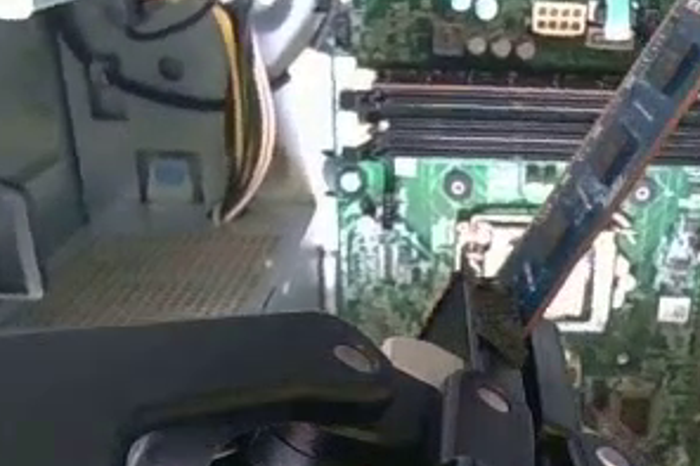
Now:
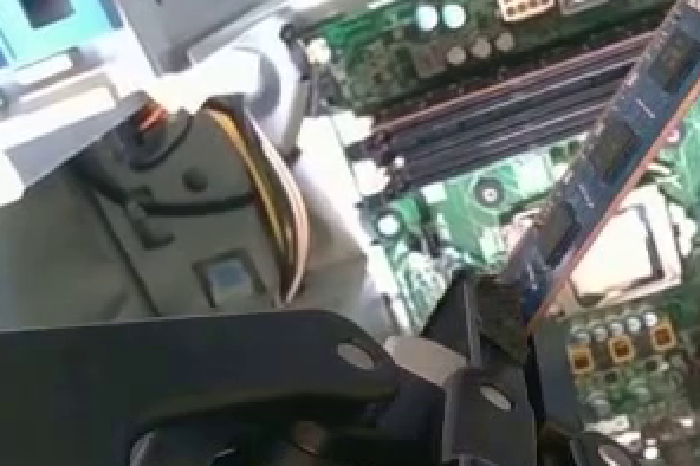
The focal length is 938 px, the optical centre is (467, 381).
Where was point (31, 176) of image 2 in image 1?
[42, 1]
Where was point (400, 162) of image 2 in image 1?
[385, 125]
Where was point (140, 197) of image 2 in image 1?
[107, 63]
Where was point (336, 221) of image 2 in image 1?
[298, 159]
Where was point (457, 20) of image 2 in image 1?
[488, 12]
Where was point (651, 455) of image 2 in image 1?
out of view
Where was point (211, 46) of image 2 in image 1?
out of view
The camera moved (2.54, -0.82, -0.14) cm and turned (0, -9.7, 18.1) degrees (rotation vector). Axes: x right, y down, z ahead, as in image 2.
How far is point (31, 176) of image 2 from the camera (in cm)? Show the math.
Match in image 1: (42, 1)
Lens distortion: small
Without the rotation = (42, 1) rotated by (0, 9.7, -18.1) degrees = (131, 143)
Parallax in x = 131 − 31 = 100 px
Pixels from centre = 131 − 467 = -336 px
Depth = (focal length × move right − pixels from centre × move ahead) / parallax = (938 × 2.54 − (-336) × (-0.14)) / 100 = (2382.52 − 47.04) / 100 = 2335.48 / 100 = 23.4 cm
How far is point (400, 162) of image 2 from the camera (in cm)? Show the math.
Match in image 1: (385, 125)
Lens distortion: small
Without the rotation = (385, 125) rotated by (0, 9.7, -18.1) degrees = (466, 140)
Parallax in x = 466 − 400 = 66 px
Pixels from centre = 466 − 467 = -1 px
Depth = (focal length × move right − pixels from centre × move ahead) / parallax = (938 × 2.54 − (-1) × (-0.14)) / 66 = (2382.52 − 0.14) / 66 = 2382.38 / 66 = 36.1 cm
